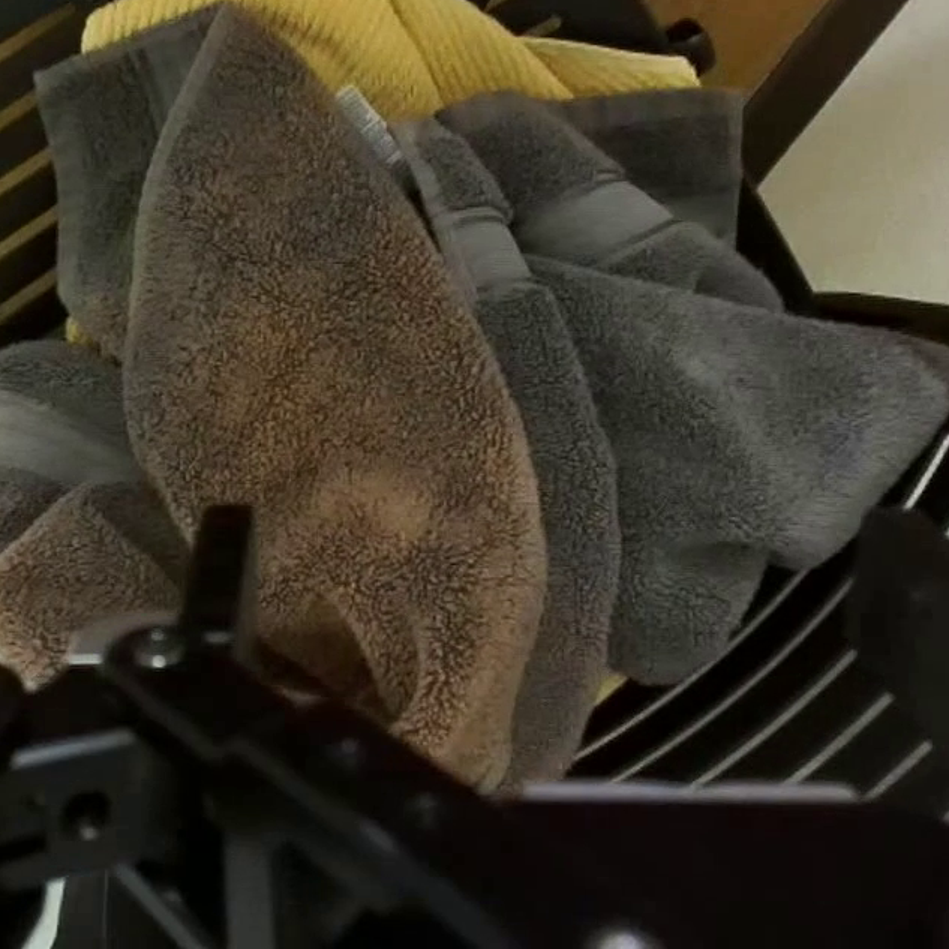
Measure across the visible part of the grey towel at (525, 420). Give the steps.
Actual span ≈ 22.6 cm
Edge pixels: (482, 167), (580, 733)
Apparent span = sqrt((580 - 482)^2 + (733 - 167)^2) = 574 px
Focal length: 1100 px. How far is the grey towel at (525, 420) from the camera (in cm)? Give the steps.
Depth = focal length * actual span / apparent span = 1100 * 22.6 / 574 = 43.3 cm
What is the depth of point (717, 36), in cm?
111.6
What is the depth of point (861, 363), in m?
0.461
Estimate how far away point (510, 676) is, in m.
0.376
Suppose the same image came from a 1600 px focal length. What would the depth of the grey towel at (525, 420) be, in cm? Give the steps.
Depth = focal length * actual span / apparent span = 1600 * 22.6 / 574 = 63.0 cm
